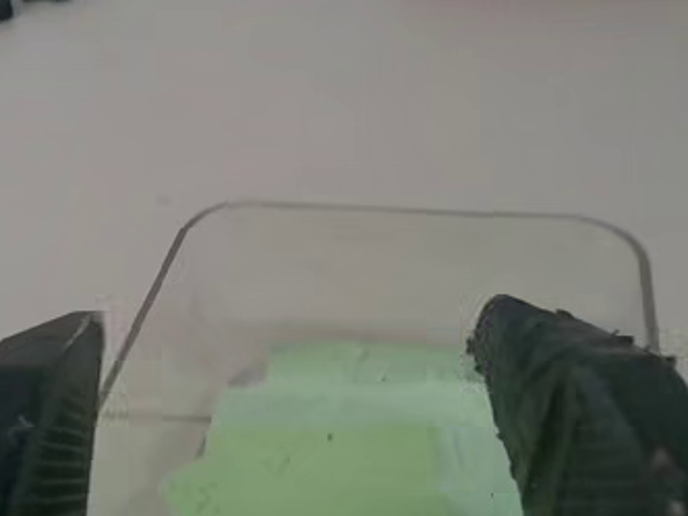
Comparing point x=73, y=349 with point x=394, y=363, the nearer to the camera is point x=73, y=349.
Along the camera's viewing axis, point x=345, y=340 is 0.271 m out.
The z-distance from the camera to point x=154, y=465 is 0.234 m.
